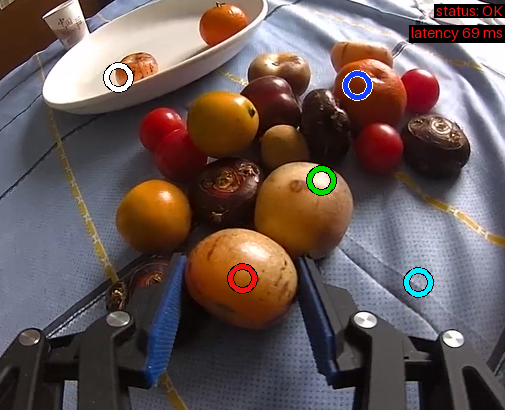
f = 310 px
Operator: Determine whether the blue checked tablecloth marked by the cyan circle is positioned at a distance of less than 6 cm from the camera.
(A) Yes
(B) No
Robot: B
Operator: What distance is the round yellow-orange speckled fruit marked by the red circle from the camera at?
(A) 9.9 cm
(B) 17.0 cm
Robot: A
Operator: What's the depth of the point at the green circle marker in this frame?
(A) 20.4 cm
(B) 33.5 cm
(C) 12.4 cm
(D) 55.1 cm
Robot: C
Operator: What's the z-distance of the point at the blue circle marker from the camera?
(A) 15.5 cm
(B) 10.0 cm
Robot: A
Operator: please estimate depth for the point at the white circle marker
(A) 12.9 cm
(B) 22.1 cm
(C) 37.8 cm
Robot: B
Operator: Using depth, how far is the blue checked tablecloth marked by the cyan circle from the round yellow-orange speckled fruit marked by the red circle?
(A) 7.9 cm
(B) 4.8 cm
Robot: A
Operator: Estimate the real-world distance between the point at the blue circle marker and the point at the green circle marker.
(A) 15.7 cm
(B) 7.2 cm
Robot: B
